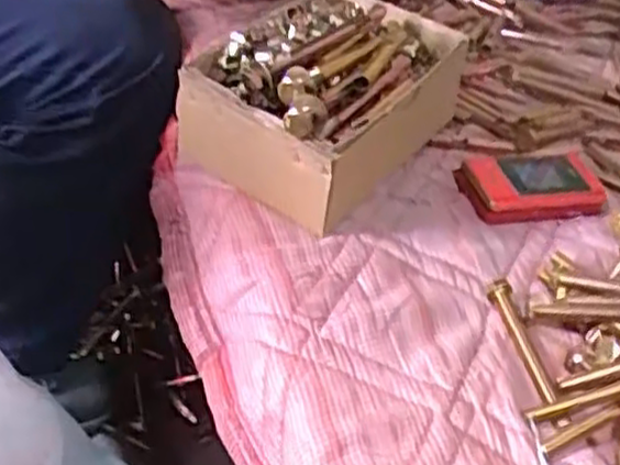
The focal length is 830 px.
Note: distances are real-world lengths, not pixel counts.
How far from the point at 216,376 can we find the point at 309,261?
0.300 ft

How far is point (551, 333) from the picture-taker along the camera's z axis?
0.51 metres

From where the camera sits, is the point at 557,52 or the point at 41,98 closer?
the point at 41,98

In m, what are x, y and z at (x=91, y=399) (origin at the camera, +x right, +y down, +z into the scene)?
(-0.241, 0.184, 0.917)

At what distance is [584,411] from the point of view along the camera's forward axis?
1.493 ft

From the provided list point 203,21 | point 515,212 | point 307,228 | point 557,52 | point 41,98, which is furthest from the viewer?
point 557,52

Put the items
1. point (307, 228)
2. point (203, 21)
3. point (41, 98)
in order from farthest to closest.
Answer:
point (203, 21) > point (41, 98) > point (307, 228)

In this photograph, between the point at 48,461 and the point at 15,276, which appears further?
the point at 15,276

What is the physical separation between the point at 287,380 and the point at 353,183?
0.15m

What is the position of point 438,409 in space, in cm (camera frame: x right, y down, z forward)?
(6.9, 9.6, 44.6)

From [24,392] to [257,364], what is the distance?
312 millimetres

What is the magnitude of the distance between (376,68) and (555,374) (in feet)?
0.76

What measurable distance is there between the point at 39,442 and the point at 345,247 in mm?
344

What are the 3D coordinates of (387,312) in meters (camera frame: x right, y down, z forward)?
(0.046, 0.048, 0.489)

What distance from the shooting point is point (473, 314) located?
0.52m

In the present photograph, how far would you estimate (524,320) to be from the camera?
0.51m

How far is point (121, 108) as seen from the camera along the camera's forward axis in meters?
0.67

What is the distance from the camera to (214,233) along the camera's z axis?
550 millimetres

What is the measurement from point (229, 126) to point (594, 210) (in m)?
0.28

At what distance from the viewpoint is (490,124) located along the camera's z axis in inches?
26.69

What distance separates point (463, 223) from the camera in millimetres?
577

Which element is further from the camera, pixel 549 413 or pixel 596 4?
pixel 596 4

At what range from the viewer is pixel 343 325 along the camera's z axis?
481 mm
